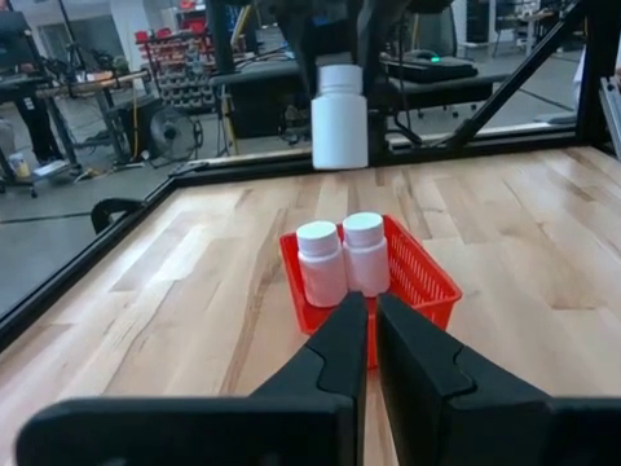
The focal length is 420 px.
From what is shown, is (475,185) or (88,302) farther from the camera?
(475,185)

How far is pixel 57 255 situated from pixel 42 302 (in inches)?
88.66

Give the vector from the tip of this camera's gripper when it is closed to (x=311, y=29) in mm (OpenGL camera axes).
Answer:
(-15, 156, -171)

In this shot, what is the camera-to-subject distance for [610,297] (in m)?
0.349

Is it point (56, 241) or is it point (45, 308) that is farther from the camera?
point (56, 241)

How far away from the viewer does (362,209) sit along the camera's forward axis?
58.6 centimetres

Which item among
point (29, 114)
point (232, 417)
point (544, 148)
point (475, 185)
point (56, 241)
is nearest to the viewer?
point (232, 417)

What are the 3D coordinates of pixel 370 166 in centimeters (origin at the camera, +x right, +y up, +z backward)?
(10.6, 11.7, -73.3)

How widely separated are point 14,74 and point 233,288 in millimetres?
3805

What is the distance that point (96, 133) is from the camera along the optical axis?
3.746m

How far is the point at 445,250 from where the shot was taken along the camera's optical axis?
454 millimetres

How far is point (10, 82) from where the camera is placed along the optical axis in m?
3.256

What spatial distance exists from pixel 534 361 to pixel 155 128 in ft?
11.953

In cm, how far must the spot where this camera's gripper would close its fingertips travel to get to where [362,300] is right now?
1.1

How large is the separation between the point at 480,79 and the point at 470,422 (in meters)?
1.149

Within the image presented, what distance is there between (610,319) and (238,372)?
12.23 inches

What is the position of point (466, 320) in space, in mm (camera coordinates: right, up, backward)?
(135, -76, -355)

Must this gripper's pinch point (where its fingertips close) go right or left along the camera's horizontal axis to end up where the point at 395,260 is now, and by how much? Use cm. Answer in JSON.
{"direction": "right", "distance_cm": 6.6}

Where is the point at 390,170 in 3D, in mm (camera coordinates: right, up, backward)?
(136, 107, -709)

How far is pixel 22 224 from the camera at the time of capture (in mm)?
2934

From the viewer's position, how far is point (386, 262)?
15.21 inches

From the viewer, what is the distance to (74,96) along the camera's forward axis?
11.579 ft

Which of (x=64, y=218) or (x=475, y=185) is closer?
(x=475, y=185)

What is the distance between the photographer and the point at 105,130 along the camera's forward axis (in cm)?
366.6

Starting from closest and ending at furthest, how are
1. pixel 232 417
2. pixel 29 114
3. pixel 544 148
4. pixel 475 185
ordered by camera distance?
pixel 232 417
pixel 475 185
pixel 544 148
pixel 29 114

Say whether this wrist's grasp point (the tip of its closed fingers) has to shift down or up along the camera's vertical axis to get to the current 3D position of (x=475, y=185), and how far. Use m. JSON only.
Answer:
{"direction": "up", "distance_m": 0.090}

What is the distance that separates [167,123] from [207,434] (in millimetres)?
3781
